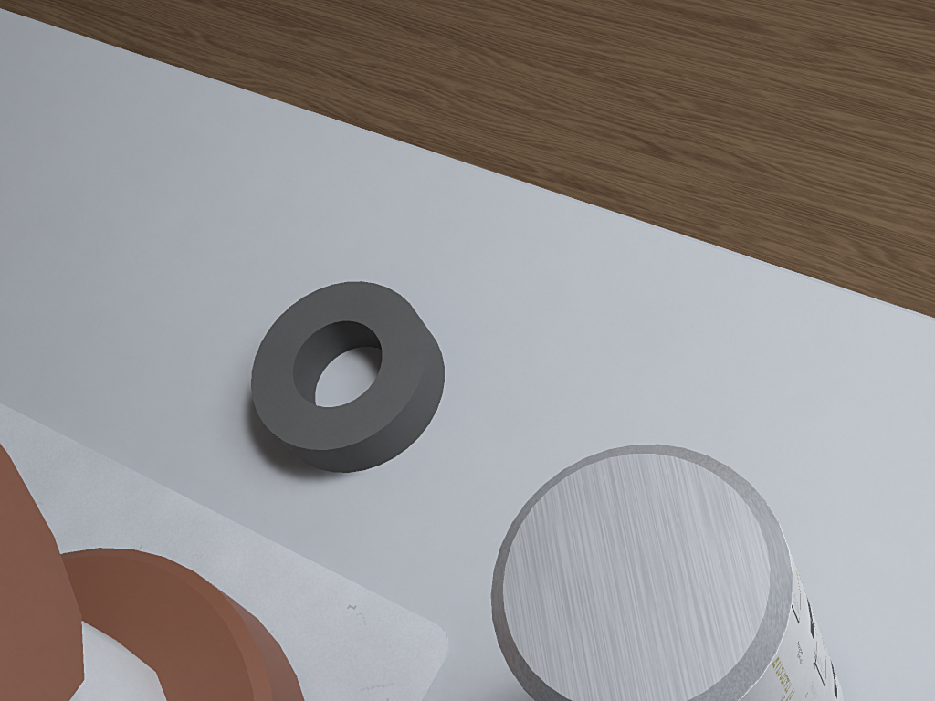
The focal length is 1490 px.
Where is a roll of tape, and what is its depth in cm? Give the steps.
Position in the image: (372, 413)
Endpoints: (279, 439), (418, 315)
Size in pixels = sqrt((418 - 279)^2 + (439 - 315)^2) = 186 px
Real size: about 6.1 cm
Distance = focal length * real size / size in pixels = 1490 * 6.1 / 186 = 48.9 cm
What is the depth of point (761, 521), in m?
0.316
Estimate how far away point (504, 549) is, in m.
0.333
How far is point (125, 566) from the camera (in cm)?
46.3
